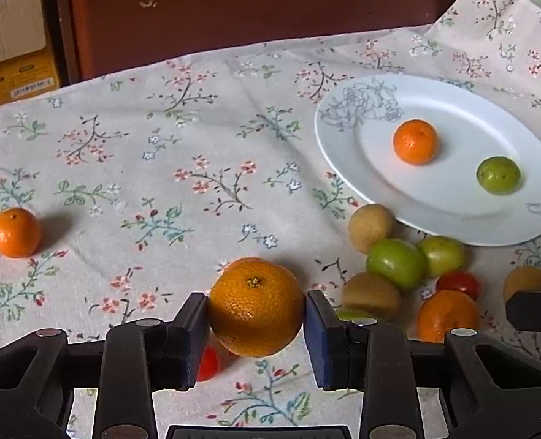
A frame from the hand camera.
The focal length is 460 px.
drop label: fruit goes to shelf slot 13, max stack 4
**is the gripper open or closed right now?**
It's partly open, with the fingers either side of an orange fruit.

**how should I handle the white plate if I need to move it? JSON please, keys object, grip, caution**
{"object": "white plate", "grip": "hold it by the rim and keep it level", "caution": "the round items on it can roll off if it tilts"}

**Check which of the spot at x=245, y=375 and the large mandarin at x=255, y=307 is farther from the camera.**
spot at x=245, y=375

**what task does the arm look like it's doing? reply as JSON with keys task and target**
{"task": "picking up fruit from the table, possibly to put on the plate", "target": "orange citrus fruit between the fingers"}

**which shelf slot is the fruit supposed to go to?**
shelf slot 13

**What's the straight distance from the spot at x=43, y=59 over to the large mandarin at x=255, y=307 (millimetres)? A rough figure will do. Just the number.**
459

